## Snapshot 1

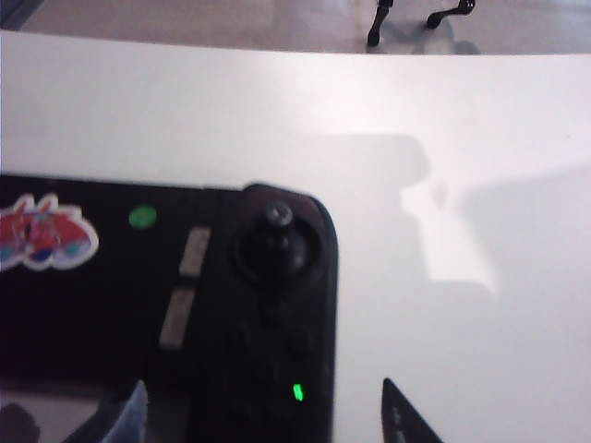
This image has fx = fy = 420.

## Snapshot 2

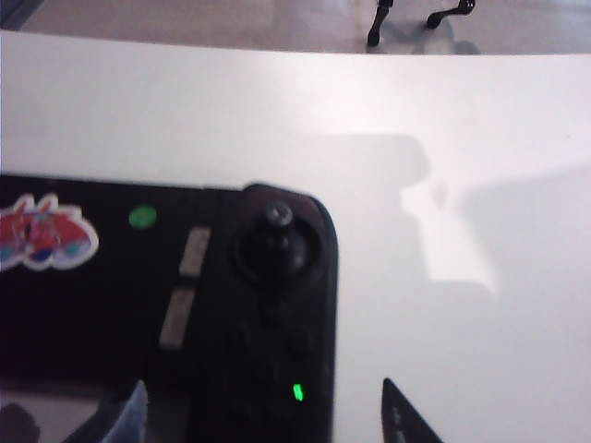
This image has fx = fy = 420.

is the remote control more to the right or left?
left

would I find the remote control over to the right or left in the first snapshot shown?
left

